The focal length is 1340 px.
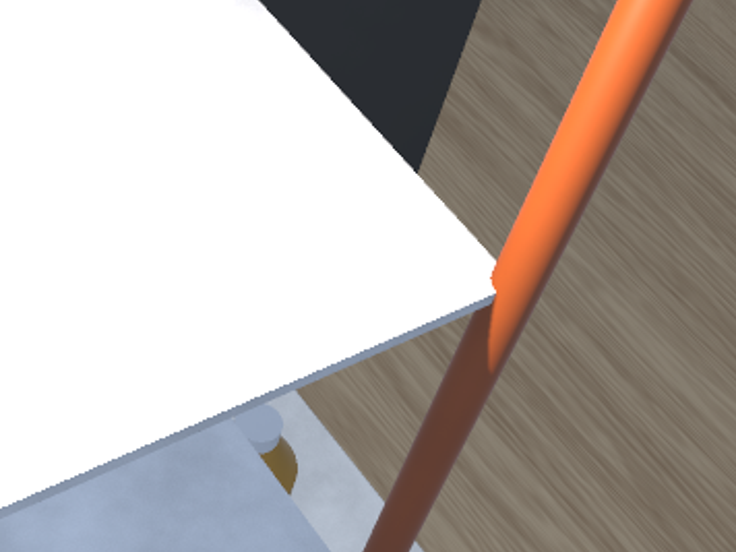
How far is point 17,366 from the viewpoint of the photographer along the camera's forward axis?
406 mm

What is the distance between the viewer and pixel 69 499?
645 mm

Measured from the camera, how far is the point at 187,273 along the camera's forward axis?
1.469 feet

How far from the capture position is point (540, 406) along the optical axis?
2001mm
